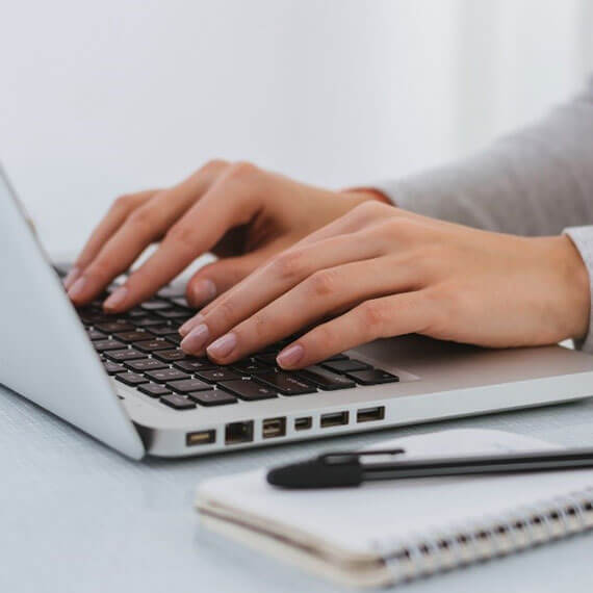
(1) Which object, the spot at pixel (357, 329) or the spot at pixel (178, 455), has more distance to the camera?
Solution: The spot at pixel (357, 329).
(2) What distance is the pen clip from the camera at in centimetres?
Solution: 57.0 cm.
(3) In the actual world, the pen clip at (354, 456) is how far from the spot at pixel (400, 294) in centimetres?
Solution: 18.7 cm.
